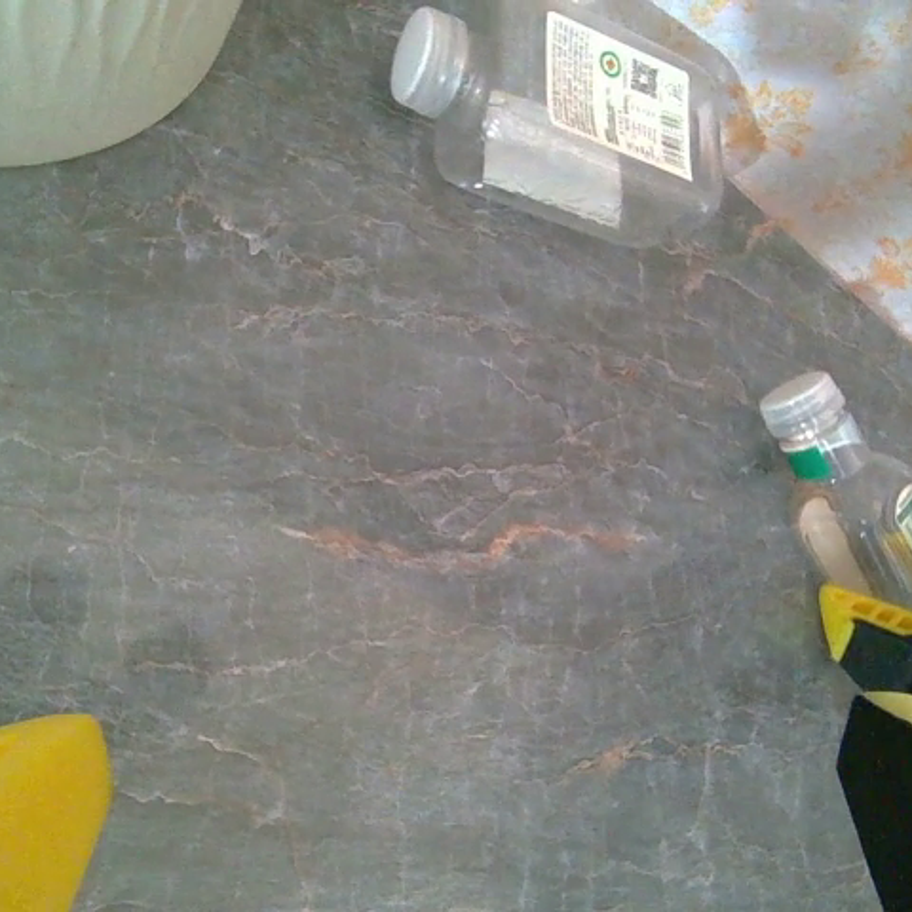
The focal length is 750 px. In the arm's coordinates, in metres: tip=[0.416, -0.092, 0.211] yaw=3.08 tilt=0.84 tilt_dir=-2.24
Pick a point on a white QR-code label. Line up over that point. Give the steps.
White QR-code label: pixel (616, 95)
Spot straight below the gripper: (173, 658)
Offset right in the picture ≈ 0.168 m
Offset up in the picture ≈ 0.250 m
Picture right, in the arm's axes = (cos(yaw), sin(yaw)) = (cos(3.08), sin(3.08)) = (-0.998, 0.062)
Picture up, in the arm's axes = (-sin(yaw), cos(yaw)) = (-0.062, -0.998)
Move = offset right × picture right + offset up × picture up = 0.168 × (-0.998, 0.062) + 0.250 × (-0.062, -0.998) = (-0.183, -0.239) m
Goal = tip + move = (0.416, -0.092) + (-0.183, -0.239) = (0.233, -0.331) m
Length of the move = √((-0.183)² + (-0.239)²) = 0.301 m
Already lined up (within 0.02 m)? 0.301 ≥ 0.02, so no
